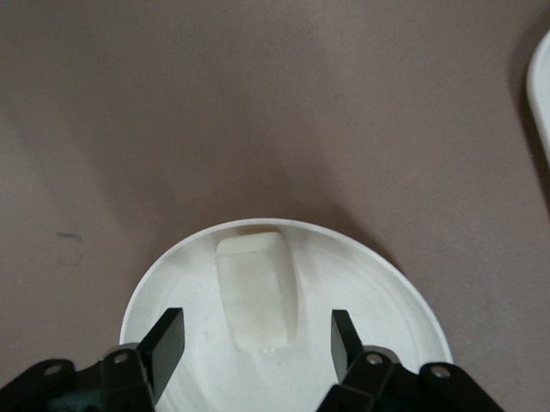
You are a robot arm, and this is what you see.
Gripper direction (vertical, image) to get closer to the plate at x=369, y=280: up.
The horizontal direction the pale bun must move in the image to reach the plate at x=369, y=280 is right.
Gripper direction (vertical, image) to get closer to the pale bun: up.
